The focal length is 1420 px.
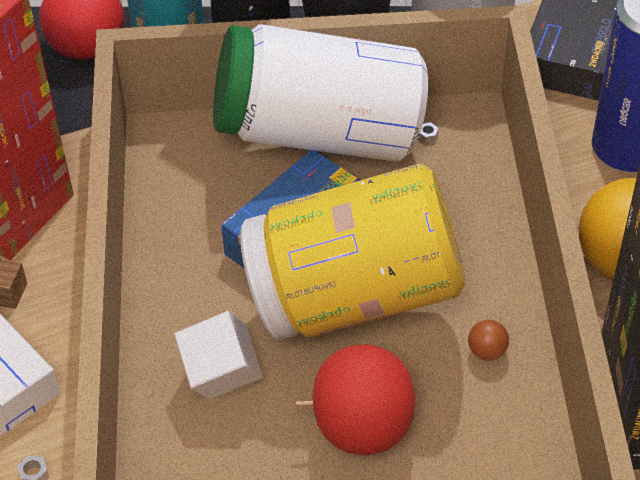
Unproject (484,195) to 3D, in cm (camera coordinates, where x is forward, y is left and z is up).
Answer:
(98.3, -11.4, 3.1)

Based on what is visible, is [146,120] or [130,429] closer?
[130,429]

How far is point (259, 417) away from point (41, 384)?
0.134m

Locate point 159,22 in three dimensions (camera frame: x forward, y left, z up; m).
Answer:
(1.028, 0.116, 0.157)

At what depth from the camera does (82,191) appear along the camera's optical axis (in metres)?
0.997

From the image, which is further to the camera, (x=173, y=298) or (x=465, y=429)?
(x=173, y=298)

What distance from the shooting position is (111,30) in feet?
3.254

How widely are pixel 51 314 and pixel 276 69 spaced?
0.711 ft

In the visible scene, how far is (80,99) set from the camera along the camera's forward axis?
41.57 inches

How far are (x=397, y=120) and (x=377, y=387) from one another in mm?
206

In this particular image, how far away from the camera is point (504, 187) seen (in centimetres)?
98.8

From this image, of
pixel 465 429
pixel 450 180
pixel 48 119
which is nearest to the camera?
pixel 465 429

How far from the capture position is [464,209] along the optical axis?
3.201 feet

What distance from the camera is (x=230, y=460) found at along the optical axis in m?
0.853

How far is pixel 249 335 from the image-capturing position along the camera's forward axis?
0.886m

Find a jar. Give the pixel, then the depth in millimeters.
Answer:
(352, 254), 824 millimeters

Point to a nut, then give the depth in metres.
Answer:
(430, 129), 1.020 metres

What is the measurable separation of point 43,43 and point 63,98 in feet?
0.211

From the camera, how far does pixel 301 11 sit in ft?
3.653
